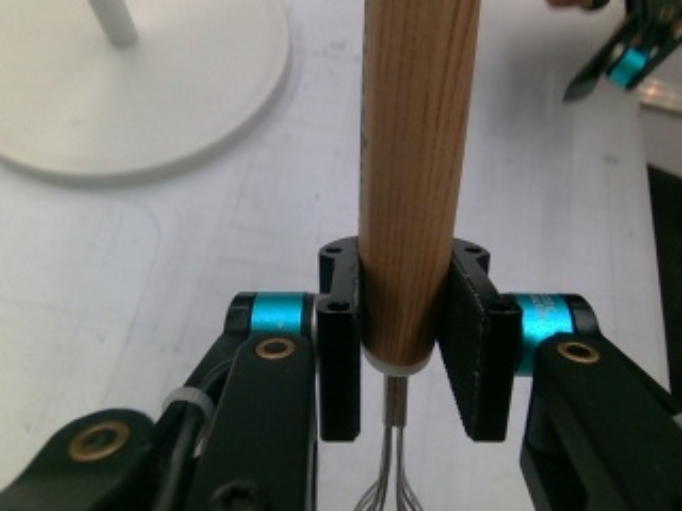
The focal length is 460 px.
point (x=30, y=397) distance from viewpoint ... 8.5 inches
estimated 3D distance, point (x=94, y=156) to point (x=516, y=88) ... 10.5 inches
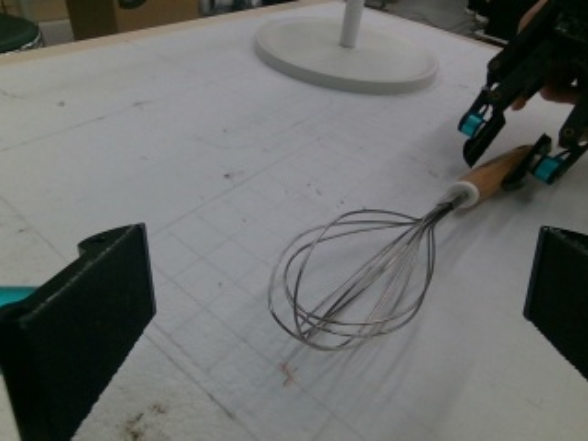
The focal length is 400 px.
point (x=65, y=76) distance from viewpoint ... 13.5 inches
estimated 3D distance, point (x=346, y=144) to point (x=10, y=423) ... 10.0 inches
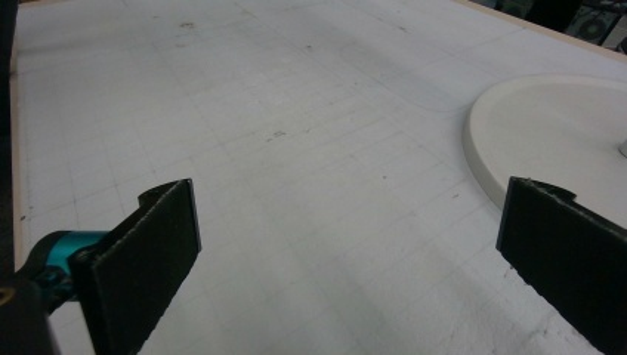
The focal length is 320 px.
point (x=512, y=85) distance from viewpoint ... 10.3 inches
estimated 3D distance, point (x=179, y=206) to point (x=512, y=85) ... 11.0 inches
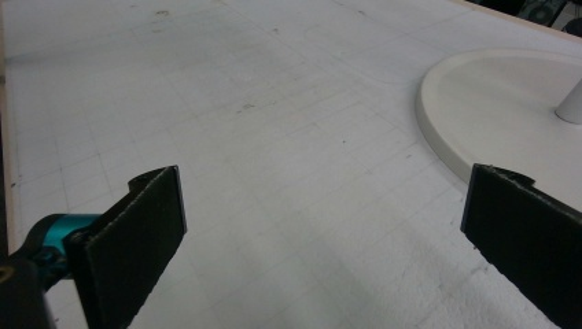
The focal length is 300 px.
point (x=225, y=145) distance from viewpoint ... 8.2 inches
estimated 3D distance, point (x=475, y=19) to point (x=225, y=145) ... 13.6 inches
